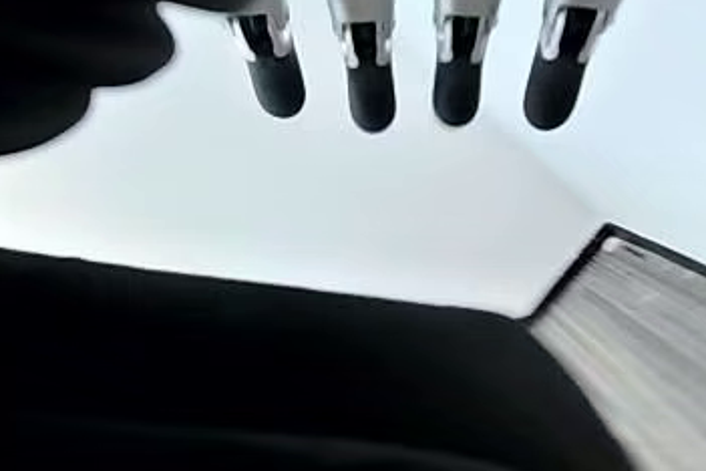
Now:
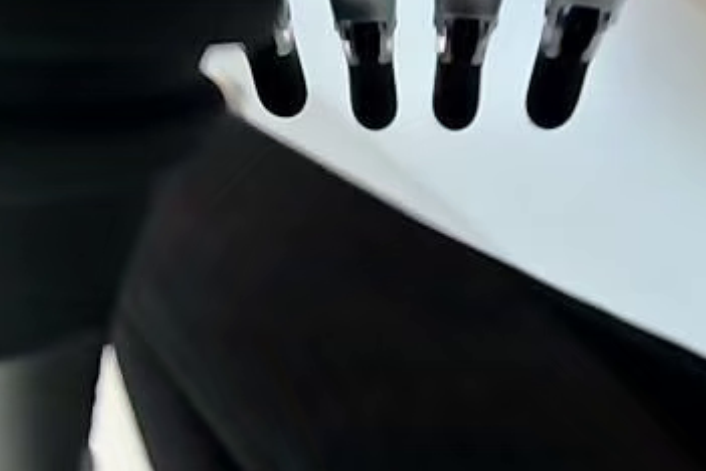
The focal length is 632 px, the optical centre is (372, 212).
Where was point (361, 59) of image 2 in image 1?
on the gripper
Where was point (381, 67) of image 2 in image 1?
on the gripper
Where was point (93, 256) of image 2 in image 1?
on the gripper
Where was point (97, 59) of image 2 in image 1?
on the gripper
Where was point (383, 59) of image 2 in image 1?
on the gripper
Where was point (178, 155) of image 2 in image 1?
on the gripper
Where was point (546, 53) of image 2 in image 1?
on the gripper
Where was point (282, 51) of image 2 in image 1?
on the gripper
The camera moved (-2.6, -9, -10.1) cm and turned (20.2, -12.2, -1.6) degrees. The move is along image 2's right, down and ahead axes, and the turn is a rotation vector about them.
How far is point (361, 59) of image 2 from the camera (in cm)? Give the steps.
Same point in image 1: it moves with the camera, so can't triangulate
Depth ≈ 17.1 cm
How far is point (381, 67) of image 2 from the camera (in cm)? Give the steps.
Same point in image 1: it moves with the camera, so can't triangulate
Depth ≈ 17.4 cm
